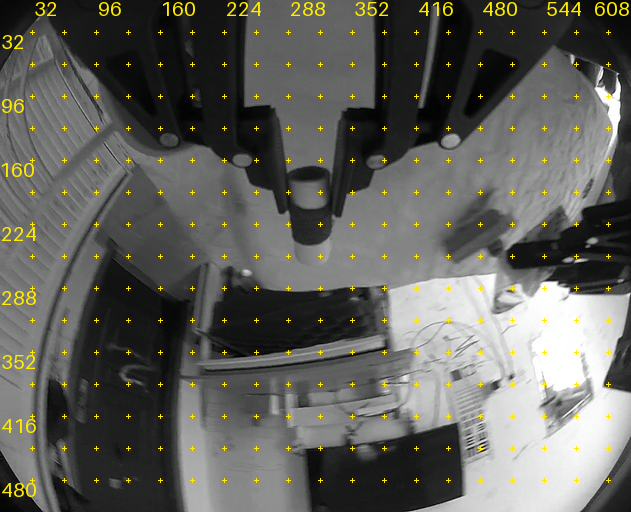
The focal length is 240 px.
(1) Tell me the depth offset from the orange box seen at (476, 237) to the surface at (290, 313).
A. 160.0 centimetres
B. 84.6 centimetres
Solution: B
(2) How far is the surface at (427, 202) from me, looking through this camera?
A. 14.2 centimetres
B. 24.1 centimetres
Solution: B
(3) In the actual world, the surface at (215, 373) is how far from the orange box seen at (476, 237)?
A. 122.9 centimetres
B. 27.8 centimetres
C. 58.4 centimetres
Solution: A
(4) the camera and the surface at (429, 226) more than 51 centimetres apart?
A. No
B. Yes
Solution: A
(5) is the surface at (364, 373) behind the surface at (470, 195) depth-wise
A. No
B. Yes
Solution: B
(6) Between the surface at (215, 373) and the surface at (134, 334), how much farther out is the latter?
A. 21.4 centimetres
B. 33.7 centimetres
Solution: A
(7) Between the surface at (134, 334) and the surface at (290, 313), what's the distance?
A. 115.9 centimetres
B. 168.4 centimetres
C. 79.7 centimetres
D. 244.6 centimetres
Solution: A
